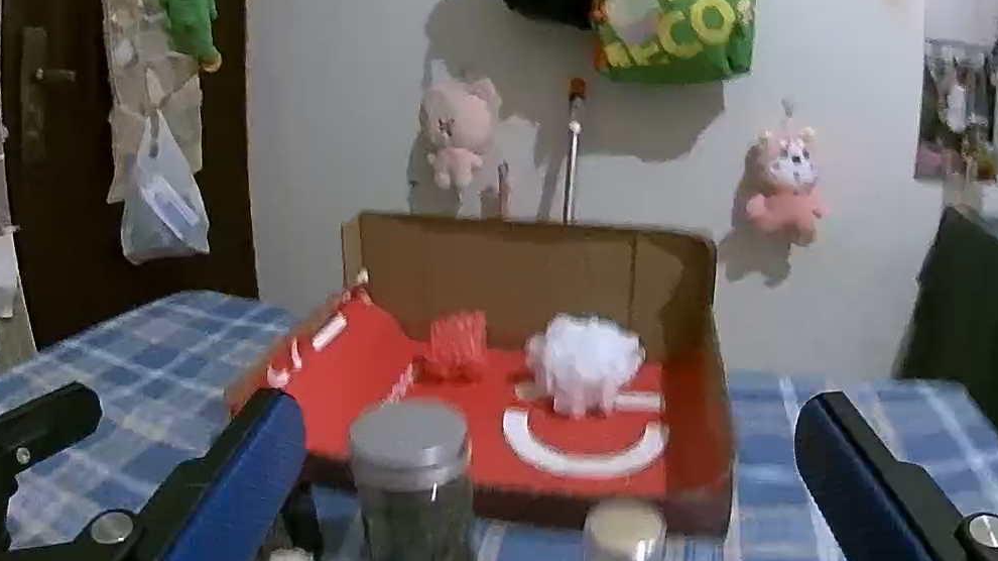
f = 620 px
[request] need width of the white tissue at <582, 358>
1: 43 millimetres 2: 60 millimetres 3: 85 millimetres
[reply] 3
[request] Compute the norm of the vector from the white tissue at <582, 358> to the cardboard box at <352, 358>.
1: 217 millimetres 2: 124 millimetres
[reply] 1
[request] What is the depth value of the metal lid at <402, 444>?
1: 78 millimetres 2: 261 millimetres 3: 117 millimetres 4: 175 millimetres
[reply] 2
